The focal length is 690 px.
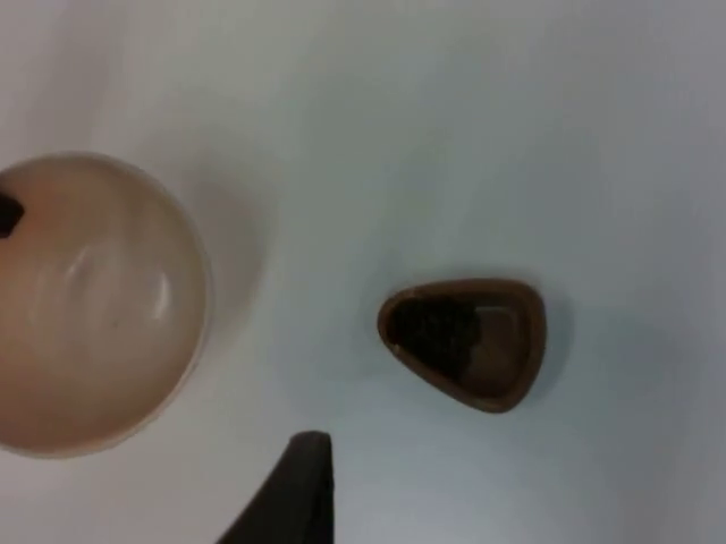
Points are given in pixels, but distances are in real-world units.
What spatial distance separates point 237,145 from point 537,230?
0.660 ft

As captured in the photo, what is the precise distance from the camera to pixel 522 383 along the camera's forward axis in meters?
0.382

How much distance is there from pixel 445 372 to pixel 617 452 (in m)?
0.104

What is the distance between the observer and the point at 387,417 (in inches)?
16.15

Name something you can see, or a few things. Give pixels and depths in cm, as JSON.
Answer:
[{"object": "cup", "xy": [465, 339], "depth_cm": 39.7}]

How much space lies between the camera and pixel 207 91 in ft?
1.541

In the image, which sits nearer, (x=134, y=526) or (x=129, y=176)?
(x=129, y=176)

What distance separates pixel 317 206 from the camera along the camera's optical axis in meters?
0.441

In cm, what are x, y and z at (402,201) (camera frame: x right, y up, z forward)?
(2.5, 5.7, 43.2)

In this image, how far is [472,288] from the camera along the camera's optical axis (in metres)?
0.398

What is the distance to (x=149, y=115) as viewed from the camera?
474 millimetres

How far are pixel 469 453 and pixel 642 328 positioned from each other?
0.122 meters

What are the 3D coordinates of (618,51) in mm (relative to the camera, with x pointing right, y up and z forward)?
(157, 147, 427)

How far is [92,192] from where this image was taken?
1.264ft

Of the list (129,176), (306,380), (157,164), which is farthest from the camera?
(157,164)

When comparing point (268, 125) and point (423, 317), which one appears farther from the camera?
point (268, 125)

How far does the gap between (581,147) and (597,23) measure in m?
0.082

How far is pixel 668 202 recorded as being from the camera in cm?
40.5
